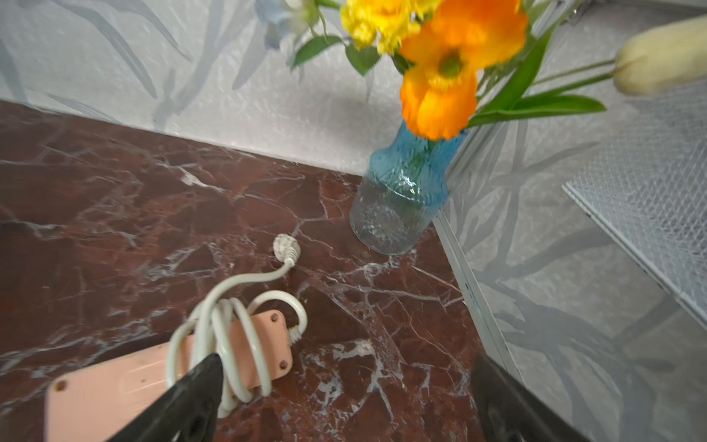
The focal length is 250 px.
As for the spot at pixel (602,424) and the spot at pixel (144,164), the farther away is the spot at pixel (144,164).
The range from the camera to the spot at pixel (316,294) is 32.3 cm.
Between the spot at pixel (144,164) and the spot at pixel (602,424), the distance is 68.8 cm.
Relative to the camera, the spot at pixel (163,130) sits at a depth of 47.0 cm.
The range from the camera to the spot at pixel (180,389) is 7.5 cm.
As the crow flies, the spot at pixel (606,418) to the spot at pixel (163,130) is 76.9 cm.
